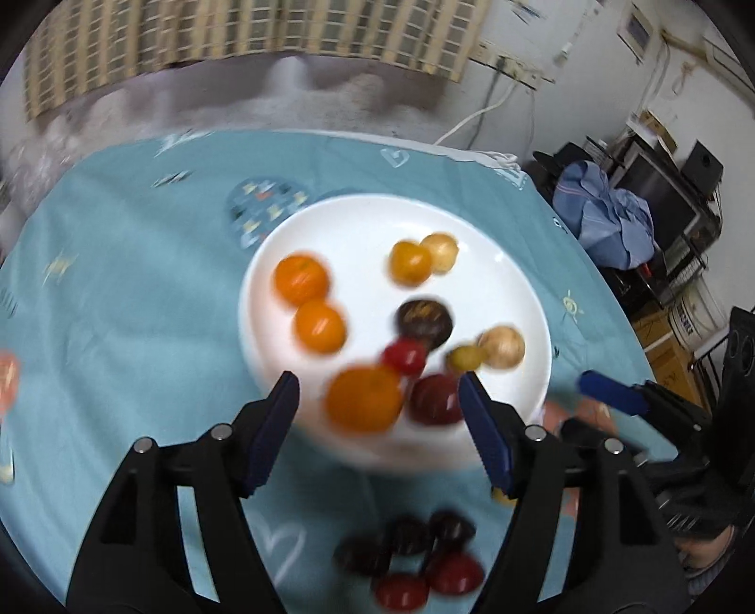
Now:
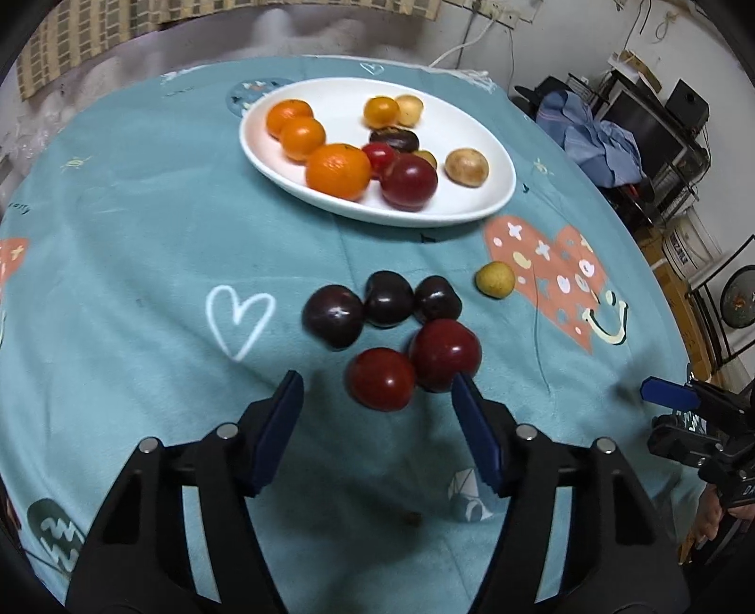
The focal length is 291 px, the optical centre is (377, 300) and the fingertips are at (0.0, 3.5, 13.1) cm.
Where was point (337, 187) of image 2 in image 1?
[363, 423]
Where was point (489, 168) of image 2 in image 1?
[525, 347]
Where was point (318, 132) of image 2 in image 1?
[338, 327]
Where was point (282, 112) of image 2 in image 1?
[294, 280]
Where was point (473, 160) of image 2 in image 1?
[512, 348]
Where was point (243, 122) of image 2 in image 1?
[245, 279]
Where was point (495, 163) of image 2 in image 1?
[531, 336]
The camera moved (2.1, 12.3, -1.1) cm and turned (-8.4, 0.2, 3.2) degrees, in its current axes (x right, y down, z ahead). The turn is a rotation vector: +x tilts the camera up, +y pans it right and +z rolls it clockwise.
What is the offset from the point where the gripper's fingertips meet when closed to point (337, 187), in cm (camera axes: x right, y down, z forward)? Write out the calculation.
Match in image 1: (363, 423)
Lens distortion: too large to triangulate
Depth by eye ≈ 17.4 cm
Right of the camera ≈ -2.6 cm
Down from the camera ≈ -7.2 cm
Offset = (right, down, depth) - fingertips = (-2.6, -7.2, 17.4) - (0.0, 3.5, 13.1) = (-2.6, -10.7, 4.3) cm
Would closing now pinch that exact spot? no
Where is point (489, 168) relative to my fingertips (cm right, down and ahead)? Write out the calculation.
Match in image 1: (525, 347)
Lens distortion: too large to triangulate
Depth by eye ≈ 25.0 cm
Right of the camera ≈ 11.1 cm
Down from the camera ≈ -13.0 cm
Offset = (right, down, depth) - fingertips = (11.1, -13.0, 25.0) - (0.0, 3.5, 13.1) = (11.1, -16.5, 11.9) cm
Would closing now pinch that exact spot? no
